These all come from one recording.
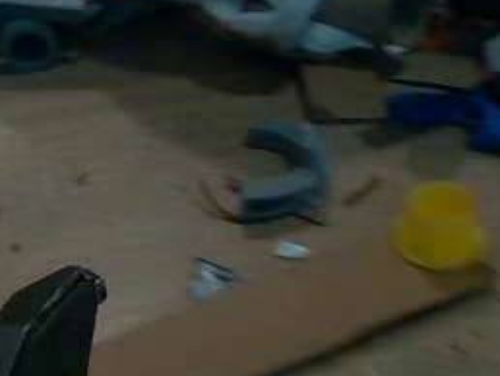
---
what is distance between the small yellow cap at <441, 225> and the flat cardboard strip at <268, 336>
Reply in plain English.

approx 3.2 in

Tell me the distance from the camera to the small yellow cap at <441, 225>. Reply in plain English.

About 11.1 in.

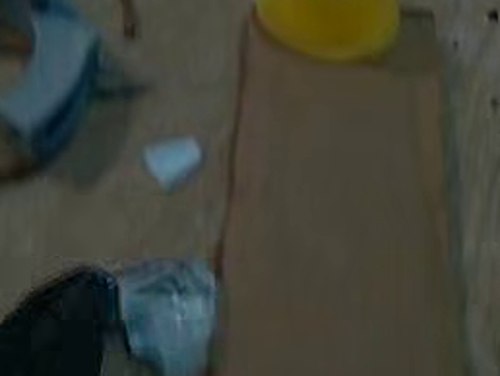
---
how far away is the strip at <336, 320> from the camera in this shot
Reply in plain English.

4.7 in from the camera.

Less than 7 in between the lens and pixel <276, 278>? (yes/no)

Yes

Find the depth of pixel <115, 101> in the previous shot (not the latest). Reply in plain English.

Its depth is about 15.8 in.

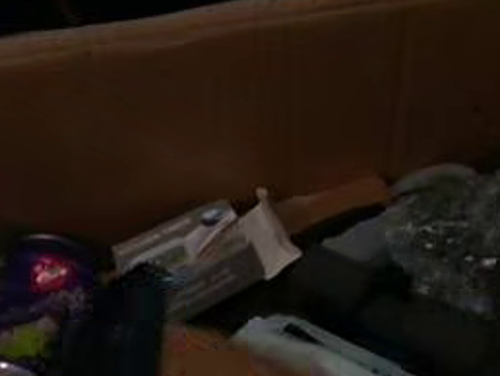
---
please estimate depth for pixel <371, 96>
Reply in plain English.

Roughly 15.0 in.

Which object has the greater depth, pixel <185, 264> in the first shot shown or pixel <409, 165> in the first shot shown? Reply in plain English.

Pixel <409, 165> in the first shot shown, it's more distant.

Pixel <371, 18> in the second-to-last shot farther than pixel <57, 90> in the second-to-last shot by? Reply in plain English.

1.0 in behind.

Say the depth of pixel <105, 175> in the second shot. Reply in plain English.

I'd estimate 5.2 in.

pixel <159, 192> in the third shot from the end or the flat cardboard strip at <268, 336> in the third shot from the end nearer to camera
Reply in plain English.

That's the flat cardboard strip at <268, 336> in the third shot from the end.

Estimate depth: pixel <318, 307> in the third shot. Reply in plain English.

Around 12.9 in.

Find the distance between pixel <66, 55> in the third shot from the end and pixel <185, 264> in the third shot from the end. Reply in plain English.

I'd say 8.7 in.

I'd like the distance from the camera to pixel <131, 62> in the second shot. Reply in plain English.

I'd say 6.0 in.

